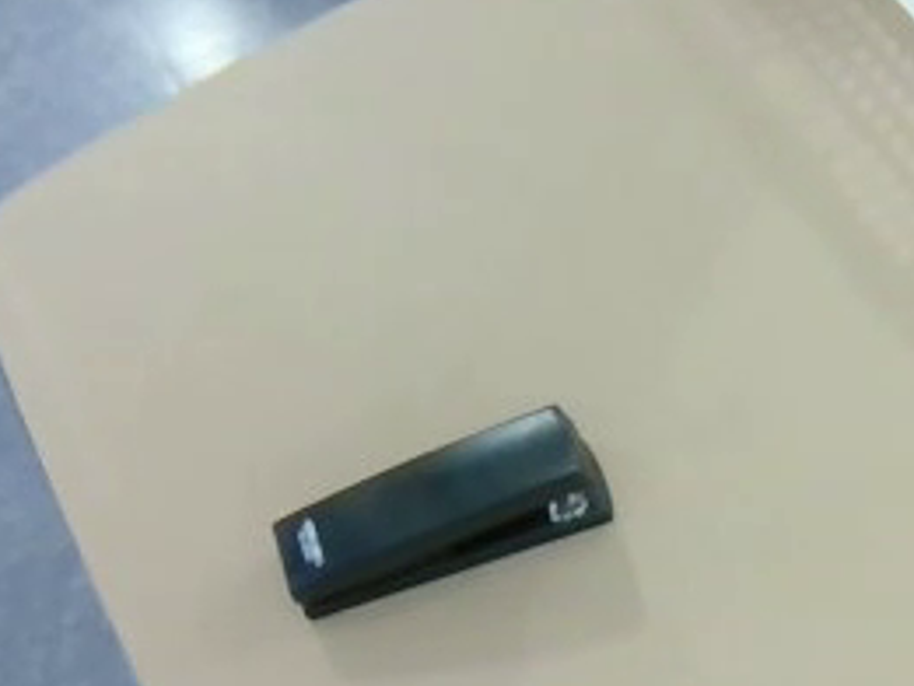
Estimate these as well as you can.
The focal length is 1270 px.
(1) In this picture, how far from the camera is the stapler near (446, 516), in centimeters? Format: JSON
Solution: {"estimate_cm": 43}
